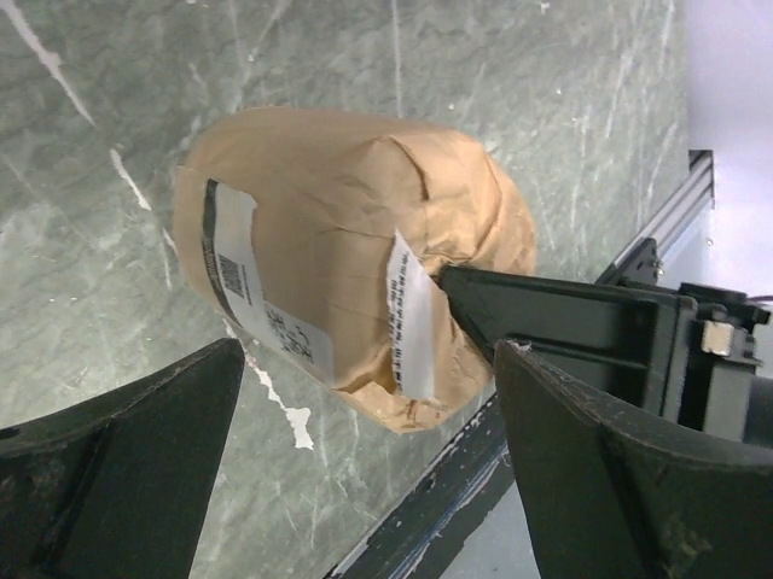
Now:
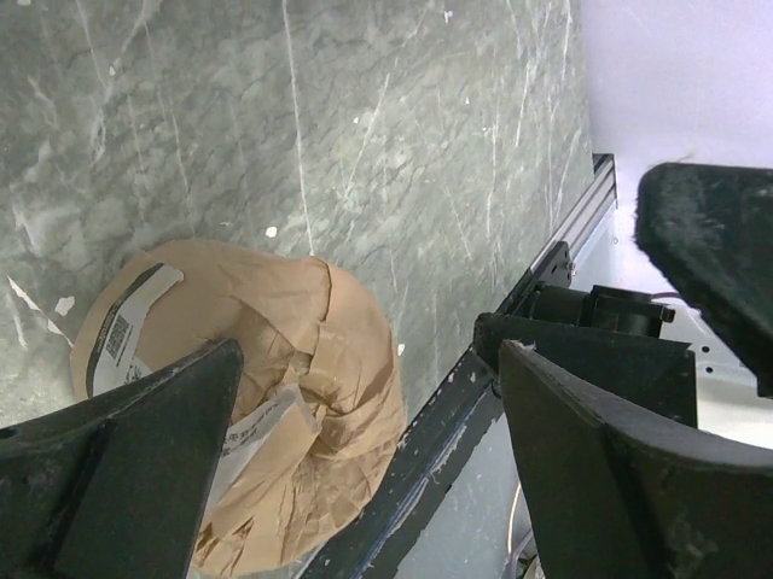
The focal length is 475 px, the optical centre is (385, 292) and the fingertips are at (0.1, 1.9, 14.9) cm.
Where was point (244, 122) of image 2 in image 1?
[353, 105]
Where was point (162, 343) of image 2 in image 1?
[284, 283]
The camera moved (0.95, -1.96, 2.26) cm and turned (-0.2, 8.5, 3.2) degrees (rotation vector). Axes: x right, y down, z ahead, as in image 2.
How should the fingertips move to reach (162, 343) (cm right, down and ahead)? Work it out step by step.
Same point in image 1: (284, 283)
Lens distortion: small
Corrected for the turn = (284, 283) rotated by (0.2, -8.5, -3.2) degrees = (207, 289)
Parallax in y = 289 - 343 = -54 px
Pixels from centre = 289 - 292 = -3 px
Depth = (focal length * move down - pixels from centre * move ahead) / parallax = (475 * (-1.96) - (-3) * 2.26) / (-54) = (-931 - (-6.78)) / (-54) = -924.22 / (-54) = 17.1 cm
Right of the camera = (x - centre x) * depth / focal length = (162 - 385) * 17.1 / 475 = -8.0 cm
Down from the camera = (y - centre y) * depth / focal length = (343 - 292) * 17.1 / 475 = 1.8 cm
From the fingertips = (right, down, depth) - fingertips = (-8.0, 1.8, 17.1) - (0.1, 1.9, 14.9) = (-8.1, -0.1, 2.2) cm
Is that point where the fingertips would close? no
